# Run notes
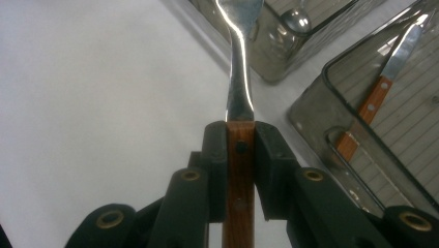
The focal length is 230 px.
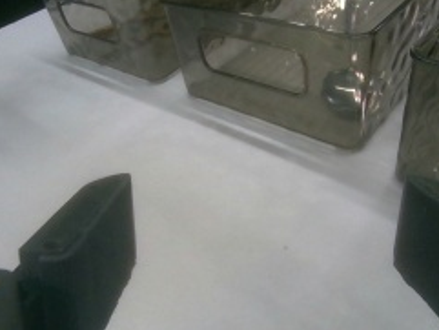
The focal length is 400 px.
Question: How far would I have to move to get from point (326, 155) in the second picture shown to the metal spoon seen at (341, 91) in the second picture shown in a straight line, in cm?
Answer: 4.5 centimetres

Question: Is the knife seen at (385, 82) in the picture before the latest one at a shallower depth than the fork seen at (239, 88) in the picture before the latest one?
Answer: no

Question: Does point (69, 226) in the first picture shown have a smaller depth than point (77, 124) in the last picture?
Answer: yes

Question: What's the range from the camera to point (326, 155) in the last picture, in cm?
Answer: 24.4 centimetres

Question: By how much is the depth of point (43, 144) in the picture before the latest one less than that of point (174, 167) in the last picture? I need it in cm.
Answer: 6.9 centimetres

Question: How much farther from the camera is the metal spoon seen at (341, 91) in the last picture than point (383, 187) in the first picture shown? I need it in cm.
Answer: 7.1 centimetres

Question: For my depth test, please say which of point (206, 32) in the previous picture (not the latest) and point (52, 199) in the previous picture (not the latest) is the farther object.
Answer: point (206, 32) in the previous picture (not the latest)

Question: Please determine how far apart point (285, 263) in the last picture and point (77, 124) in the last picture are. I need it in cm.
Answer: 20.8 centimetres

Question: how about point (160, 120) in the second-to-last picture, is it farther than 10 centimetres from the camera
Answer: yes

